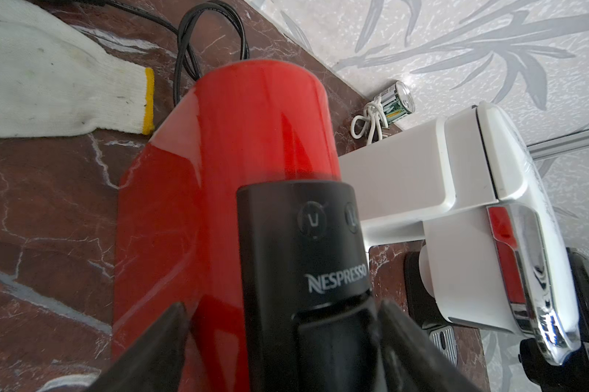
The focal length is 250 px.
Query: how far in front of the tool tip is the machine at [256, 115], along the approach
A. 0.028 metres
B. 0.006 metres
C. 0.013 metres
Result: A
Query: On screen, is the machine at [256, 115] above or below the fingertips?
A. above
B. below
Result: A
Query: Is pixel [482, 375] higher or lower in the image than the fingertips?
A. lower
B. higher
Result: A
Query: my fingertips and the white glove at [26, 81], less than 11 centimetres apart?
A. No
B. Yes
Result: A
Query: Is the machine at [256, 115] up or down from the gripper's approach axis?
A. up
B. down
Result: A
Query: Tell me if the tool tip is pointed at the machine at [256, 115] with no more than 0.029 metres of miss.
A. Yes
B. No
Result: B
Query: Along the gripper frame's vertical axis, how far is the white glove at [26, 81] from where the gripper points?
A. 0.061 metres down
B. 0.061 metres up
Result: B
